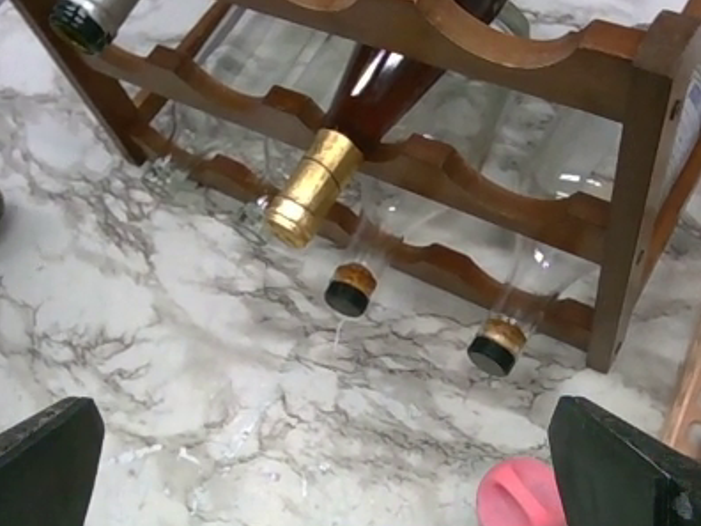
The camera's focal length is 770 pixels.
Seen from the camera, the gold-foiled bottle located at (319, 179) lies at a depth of 0.419 m.
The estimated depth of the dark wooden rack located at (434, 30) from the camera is 0.324 m.
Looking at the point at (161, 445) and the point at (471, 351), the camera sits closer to the point at (471, 351).
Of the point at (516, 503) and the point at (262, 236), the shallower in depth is the point at (516, 503).
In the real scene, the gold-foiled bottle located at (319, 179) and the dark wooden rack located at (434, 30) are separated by 0.120 m, point to point.
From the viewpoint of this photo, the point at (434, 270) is 0.518 m away.
